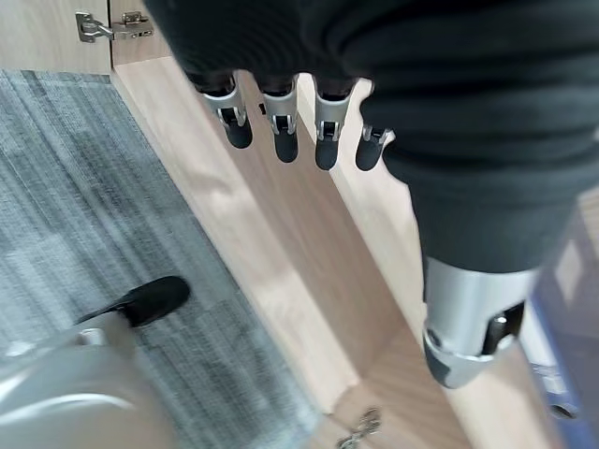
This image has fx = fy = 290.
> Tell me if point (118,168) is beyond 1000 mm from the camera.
No
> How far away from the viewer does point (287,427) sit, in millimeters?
622 mm
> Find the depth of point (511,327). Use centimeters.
6.2 cm
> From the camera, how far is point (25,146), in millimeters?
465 mm
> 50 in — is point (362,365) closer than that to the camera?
Yes
